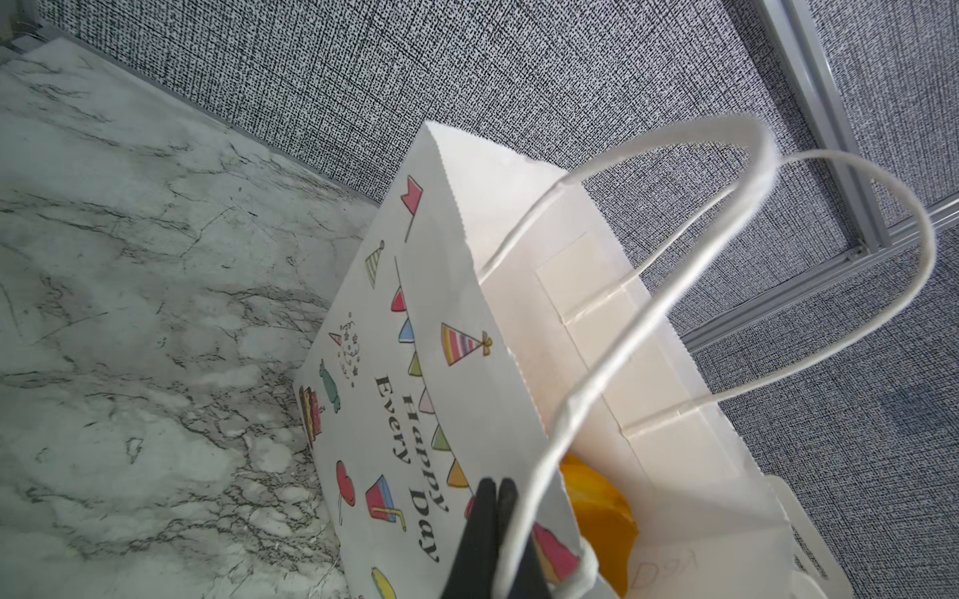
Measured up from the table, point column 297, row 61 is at 0.089 meters.
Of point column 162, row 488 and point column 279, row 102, point column 162, row 488 is lower.
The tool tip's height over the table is 0.239 meters.
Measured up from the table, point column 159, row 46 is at 0.018 meters.
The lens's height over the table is 0.322 meters.
